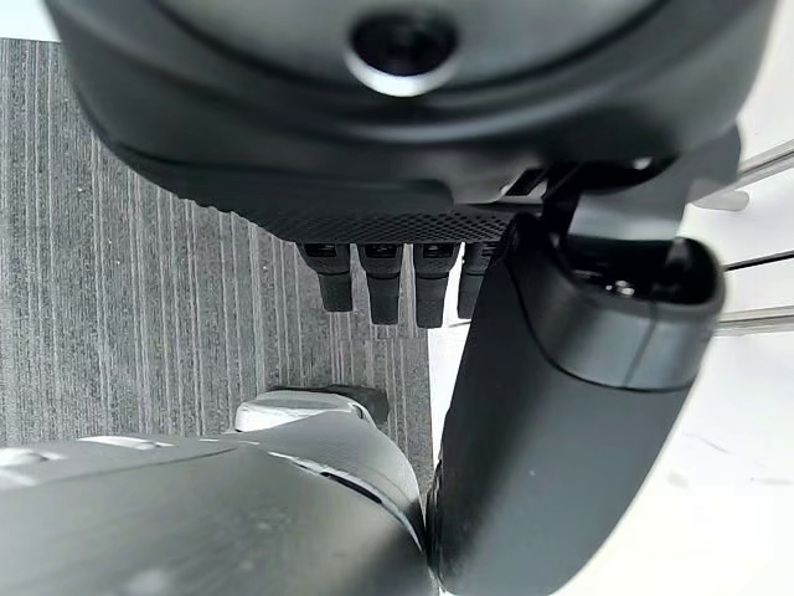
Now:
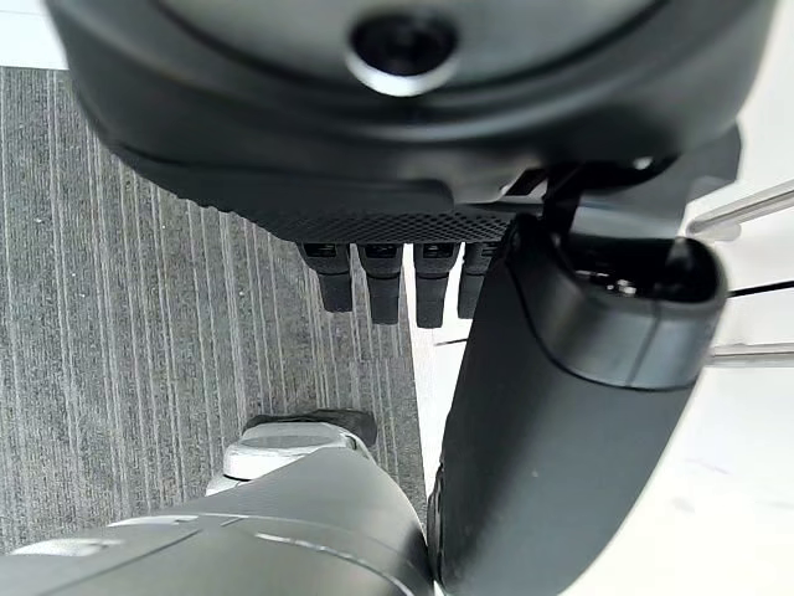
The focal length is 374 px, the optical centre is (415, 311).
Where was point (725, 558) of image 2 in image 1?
[719, 535]
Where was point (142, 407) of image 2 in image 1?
[168, 371]
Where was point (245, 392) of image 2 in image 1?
[264, 363]
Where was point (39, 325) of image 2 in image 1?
[77, 288]
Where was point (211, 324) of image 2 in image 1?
[235, 296]
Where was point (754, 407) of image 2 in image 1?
[757, 380]
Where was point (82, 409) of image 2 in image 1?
[114, 368]
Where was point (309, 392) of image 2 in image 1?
[325, 367]
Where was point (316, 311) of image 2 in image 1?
hidden
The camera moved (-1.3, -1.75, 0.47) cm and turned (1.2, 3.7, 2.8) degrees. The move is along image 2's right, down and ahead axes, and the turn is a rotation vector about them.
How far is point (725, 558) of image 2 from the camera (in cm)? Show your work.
In image 1: (719, 535)
Lens distortion: small
Corrected for the turn = (719, 535) rotated by (-1.2, -3.7, -2.8) degrees = (694, 520)
Disparity in y = 520 - 558 = -38 px
Pixels from centre = 520 - 311 = 209 px
Depth = (focal length * move down - pixels from centre * move ahead) / disparity = (374 * (-1.75) - 209 * 0.47) / (-38) = (-654.5 - 98.23) / (-38) = -752.73 / (-38) = 19.8 cm
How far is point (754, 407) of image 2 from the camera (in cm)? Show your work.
In image 1: (757, 380)
Lens distortion: small
Corrected for the turn = (757, 380) rotated by (-1.2, -3.7, -2.8) degrees = (719, 369)
Disparity in y = 369 - 407 = -38 px
Pixels from centre = 369 - 311 = 58 px
Depth = (focal length * move down - pixels from centre * move ahead) / disparity = (374 * (-1.75) - 58 * 0.47) / (-38) = (-654.5 - 27.26) / (-38) = -681.76 / (-38) = 17.9 cm
